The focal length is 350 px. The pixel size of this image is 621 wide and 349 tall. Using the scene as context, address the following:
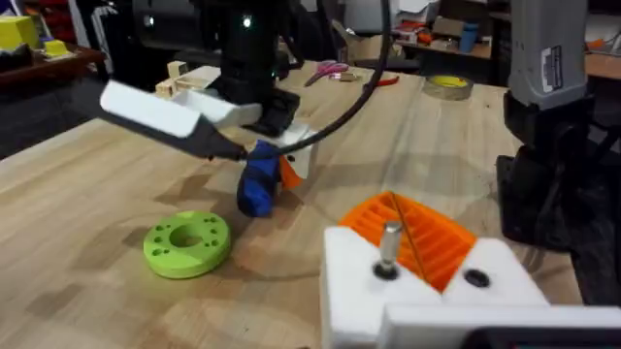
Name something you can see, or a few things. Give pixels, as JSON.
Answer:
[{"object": "white mount", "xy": [426, 290]}, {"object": "screw", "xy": [389, 246]}]

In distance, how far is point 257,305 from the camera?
330 mm

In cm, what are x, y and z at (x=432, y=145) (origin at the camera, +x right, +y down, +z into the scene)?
(21.2, -5.5, 60.0)

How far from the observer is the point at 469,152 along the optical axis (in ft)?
1.915

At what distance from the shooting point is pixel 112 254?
37.9cm

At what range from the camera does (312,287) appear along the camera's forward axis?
0.350 m

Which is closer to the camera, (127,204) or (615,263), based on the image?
(127,204)

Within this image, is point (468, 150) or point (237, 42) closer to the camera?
point (237, 42)

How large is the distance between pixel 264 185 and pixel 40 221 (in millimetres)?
269

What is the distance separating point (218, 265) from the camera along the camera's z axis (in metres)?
0.370

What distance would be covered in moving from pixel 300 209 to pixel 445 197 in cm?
19.9

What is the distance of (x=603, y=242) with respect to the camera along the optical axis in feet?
4.628

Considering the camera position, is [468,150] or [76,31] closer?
[468,150]

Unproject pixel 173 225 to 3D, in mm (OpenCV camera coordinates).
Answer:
(-148, 52, 389)

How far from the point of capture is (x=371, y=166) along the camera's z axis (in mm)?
542

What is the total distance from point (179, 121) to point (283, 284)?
18.6 cm

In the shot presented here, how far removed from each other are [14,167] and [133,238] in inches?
10.81

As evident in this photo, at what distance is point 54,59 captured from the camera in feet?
4.367
